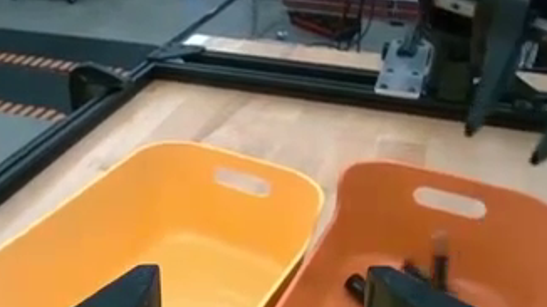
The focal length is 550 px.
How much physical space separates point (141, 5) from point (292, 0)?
1.660m

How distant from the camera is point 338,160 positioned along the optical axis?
0.547m

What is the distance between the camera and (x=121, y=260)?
386 mm

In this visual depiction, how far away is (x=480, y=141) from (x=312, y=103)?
18.8 cm

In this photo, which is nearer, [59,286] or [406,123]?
[59,286]

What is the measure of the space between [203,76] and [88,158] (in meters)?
0.214

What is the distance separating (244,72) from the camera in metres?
0.697

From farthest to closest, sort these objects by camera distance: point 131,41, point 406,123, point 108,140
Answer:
point 131,41 → point 406,123 → point 108,140

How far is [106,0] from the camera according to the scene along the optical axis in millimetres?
4165

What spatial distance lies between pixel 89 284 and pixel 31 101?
2569 millimetres

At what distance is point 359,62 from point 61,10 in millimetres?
3741

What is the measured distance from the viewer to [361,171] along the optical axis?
0.386 metres

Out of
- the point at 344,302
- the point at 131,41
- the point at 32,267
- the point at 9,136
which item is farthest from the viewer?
the point at 131,41

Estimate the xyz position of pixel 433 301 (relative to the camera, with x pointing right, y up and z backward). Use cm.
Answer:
(2.5, -2.4, -8.7)

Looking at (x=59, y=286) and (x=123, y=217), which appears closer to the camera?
(x=59, y=286)

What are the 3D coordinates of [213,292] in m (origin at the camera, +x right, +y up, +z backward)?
(-0.042, -0.097, -0.373)

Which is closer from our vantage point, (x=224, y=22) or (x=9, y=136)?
(x=9, y=136)

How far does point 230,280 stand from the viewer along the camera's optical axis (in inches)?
15.08

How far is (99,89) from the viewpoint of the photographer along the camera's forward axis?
2.107ft

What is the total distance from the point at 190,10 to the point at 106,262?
12.367 feet

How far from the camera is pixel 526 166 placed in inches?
21.73

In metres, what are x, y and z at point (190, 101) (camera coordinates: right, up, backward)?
(-0.101, 0.061, -0.652)

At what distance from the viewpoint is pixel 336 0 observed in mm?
2696
